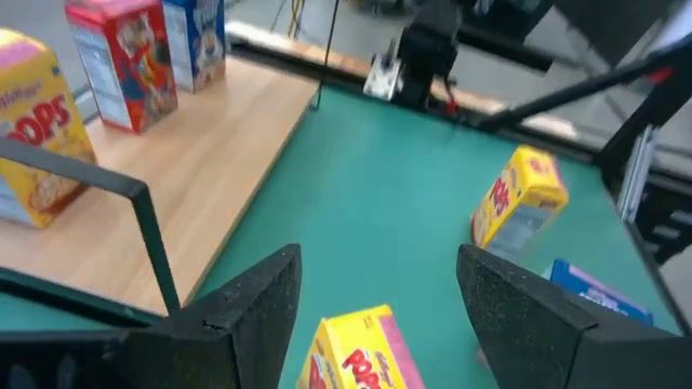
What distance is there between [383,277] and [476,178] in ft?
0.803

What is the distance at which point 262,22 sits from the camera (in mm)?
2808

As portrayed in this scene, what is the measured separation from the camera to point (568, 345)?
0.197 ft

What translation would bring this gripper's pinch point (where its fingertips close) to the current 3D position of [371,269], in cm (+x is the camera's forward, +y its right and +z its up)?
(25.9, 1.3, -5.6)

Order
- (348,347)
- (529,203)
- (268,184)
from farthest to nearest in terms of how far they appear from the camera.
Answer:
(268,184) > (529,203) > (348,347)

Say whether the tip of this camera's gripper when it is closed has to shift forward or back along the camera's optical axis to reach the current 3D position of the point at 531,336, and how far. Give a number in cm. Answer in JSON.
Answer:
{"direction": "back", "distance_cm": 3.9}

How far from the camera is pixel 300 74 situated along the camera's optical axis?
61.5 centimetres

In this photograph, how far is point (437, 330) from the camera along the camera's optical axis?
33.7cm

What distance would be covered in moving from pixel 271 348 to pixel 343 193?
14.25 inches

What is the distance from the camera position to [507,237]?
1.228ft

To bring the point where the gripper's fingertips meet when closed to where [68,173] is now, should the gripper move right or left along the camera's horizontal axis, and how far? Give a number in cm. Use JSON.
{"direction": "left", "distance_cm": 13.5}

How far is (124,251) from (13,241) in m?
0.077

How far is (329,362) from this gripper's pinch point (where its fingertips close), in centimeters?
10.6

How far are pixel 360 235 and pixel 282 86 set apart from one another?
0.844ft

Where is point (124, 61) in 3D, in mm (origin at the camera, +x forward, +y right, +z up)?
(323, -209, 127)

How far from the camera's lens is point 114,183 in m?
0.156

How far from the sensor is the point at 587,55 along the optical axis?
12.359ft

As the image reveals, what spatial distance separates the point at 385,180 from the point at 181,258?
0.899 ft

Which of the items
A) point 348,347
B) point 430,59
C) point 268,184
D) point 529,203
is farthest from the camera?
point 430,59

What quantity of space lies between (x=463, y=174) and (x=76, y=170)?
46.7cm

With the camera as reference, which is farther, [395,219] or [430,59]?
[430,59]

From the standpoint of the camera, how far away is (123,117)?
1.170 feet

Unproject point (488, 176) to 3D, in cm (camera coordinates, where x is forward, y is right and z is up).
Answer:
(52.9, 21.0, 3.2)

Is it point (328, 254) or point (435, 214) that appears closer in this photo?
point (328, 254)

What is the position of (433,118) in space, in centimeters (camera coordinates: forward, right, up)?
(61.3, 14.7, 13.9)

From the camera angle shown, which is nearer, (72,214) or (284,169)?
(72,214)

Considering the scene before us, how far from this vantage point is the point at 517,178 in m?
0.360
